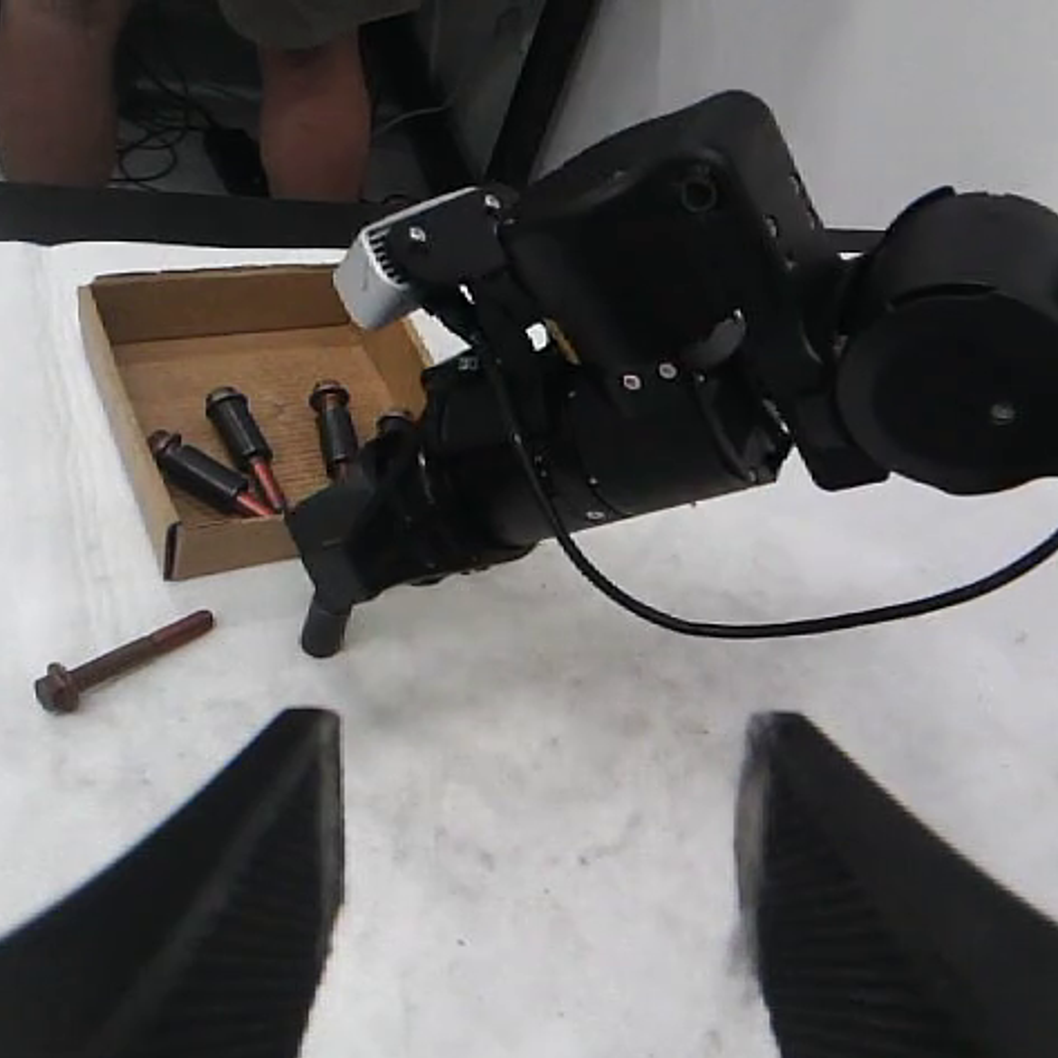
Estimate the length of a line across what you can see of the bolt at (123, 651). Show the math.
Real size ≈ 6.0 cm
Edge pixels: (39, 701), (174, 622)
Size in pixels = √((174 - 39)² + (701 - 622)²) = 156 px
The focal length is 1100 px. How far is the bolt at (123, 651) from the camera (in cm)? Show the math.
Distance = focal length × real size / size in pixels = 1100 × 6.0 / 156 = 42.3 cm
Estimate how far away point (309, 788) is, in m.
0.101
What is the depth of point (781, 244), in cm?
28.9
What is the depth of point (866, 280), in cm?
29.8
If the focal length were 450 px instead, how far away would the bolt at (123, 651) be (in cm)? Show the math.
Distance = focal length × real size / size in pixels = 450 × 6.0 / 156 = 17.3 cm
